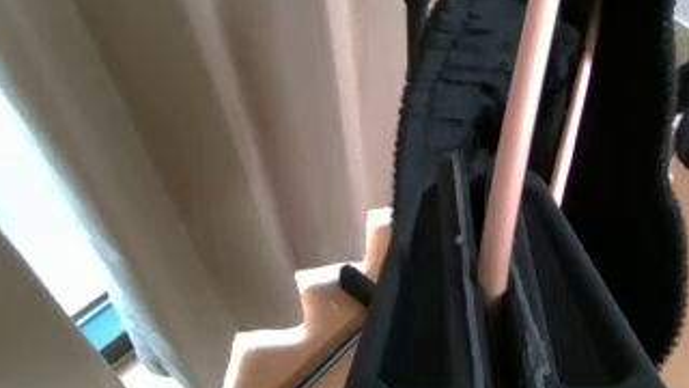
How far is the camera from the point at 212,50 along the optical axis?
817 mm

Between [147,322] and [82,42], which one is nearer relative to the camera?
[82,42]

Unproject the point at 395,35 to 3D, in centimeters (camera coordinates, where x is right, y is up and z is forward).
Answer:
(7.5, 22.9, 102.4)

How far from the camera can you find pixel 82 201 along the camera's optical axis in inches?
30.48

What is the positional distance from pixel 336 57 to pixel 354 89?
0.260 feet

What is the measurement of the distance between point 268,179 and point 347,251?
29.5cm

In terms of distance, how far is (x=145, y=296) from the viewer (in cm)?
93.3

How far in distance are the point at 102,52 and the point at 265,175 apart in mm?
343

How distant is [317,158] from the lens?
106.1 centimetres

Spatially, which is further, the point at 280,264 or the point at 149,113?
the point at 280,264

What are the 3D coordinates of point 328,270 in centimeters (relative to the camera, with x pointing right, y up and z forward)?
(-2.9, -14.9, 137.9)

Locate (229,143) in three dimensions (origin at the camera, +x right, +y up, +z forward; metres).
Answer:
(-0.143, 0.063, 0.910)

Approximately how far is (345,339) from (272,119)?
1.677 ft

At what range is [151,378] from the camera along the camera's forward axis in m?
1.283

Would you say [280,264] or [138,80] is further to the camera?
[280,264]

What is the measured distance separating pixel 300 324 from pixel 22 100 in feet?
2.447

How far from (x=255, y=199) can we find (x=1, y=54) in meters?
0.437

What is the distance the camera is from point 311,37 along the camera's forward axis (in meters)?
0.894

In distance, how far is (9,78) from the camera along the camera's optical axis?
2.119 ft

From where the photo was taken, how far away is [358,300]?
1.350m

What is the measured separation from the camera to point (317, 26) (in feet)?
2.906
